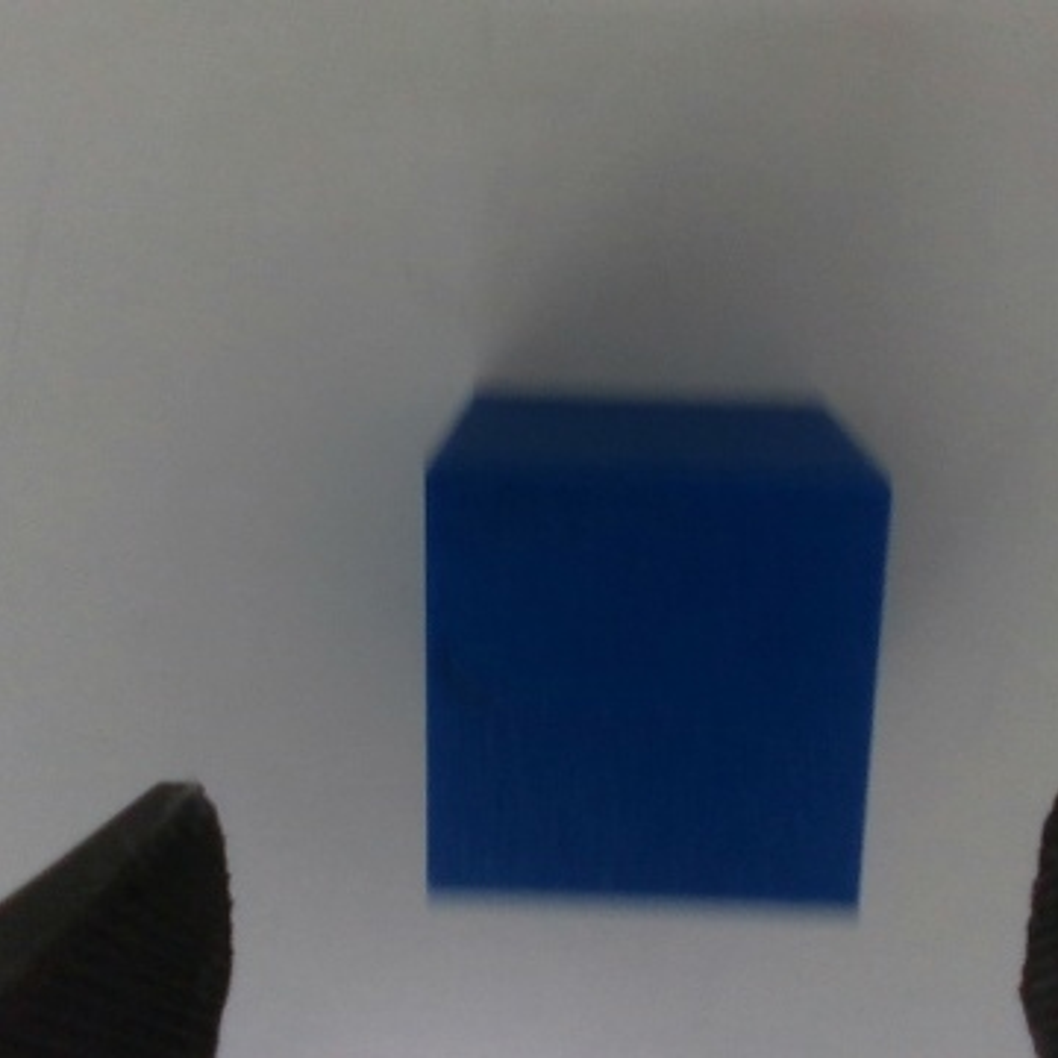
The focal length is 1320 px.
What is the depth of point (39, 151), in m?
0.180
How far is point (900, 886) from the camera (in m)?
0.202
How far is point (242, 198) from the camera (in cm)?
18.0
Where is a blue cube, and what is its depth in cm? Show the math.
Position in the image: (659, 530)
Edges: (428, 642), (874, 656)
Apparent span = sqrt((874 - 428)**2 + (656 - 642)**2) = 446 px
Actual span ~ 4.8 cm
Depth = focal length * actual span / apparent span = 1320 * 4.8 / 446 = 14.2 cm
